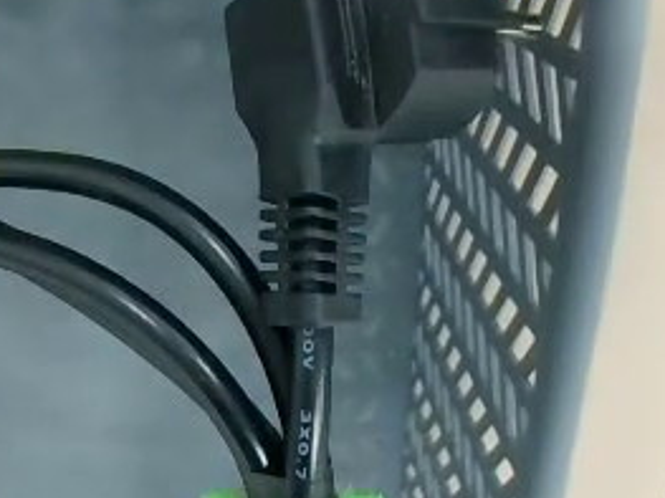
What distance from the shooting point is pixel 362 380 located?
31.0 cm

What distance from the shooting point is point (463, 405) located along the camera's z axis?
239 millimetres

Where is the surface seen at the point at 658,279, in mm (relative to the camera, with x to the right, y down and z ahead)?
(114, 10, 309)

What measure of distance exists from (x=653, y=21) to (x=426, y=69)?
0.179 metres

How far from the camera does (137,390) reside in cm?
30.6

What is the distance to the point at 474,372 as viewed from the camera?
227mm

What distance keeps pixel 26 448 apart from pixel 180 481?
57 millimetres

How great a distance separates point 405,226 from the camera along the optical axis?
0.939 ft

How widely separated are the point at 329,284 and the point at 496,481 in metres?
0.097

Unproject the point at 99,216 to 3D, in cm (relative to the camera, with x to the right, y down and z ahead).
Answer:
(-7.2, -1.1, 27.9)

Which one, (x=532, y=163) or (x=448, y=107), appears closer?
(x=448, y=107)

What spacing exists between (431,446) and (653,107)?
0.423ft

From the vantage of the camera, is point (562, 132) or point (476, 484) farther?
point (476, 484)

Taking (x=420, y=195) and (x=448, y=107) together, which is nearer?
(x=448, y=107)

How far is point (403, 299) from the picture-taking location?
0.977 feet

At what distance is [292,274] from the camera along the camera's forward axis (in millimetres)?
135

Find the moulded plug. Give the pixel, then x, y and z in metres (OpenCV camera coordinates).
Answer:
(375, 61), at (0.006, -0.025, 0.123)

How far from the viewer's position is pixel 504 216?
0.199 m
